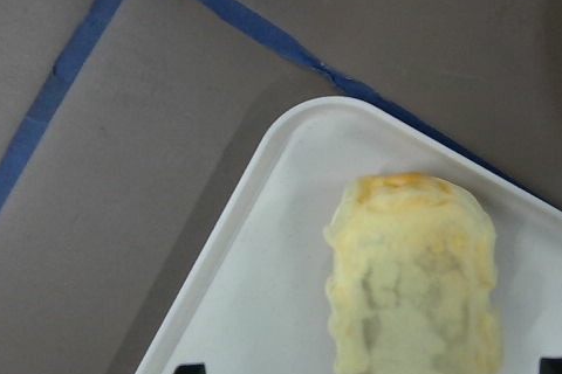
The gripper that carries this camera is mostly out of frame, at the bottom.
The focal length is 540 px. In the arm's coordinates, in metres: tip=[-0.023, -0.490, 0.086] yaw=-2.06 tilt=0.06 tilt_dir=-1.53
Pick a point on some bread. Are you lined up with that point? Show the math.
Bread: pixel (413, 321)
Going straight down, the gripper lands at: (353, 316)
Gap right in the picture ≈ 0.022 m
Gap up in the picture ≈ -0.002 m
Picture right, in the arm's axes = (cos(yaw), sin(yaw)) = (cos(-2.06), sin(-2.06)) = (-0.470, -0.883)
Picture up, in the arm's axes = (-sin(yaw), cos(yaw)) = (0.883, -0.470)
Move = gap right * picture right + gap up * picture up = 0.022 * (-0.470, -0.883) + (-0.002) * (0.883, -0.470) = (-0.012, -0.018) m
Target = tip + move = (-0.023, -0.490) + (-0.012, -0.018) = (-0.035, -0.508) m
Length of the move = sqrt((-0.012)^2 + (-0.018)^2) = 0.022 m
Lined up (within 0.02 m)? 0.022 >= 0.02, so no
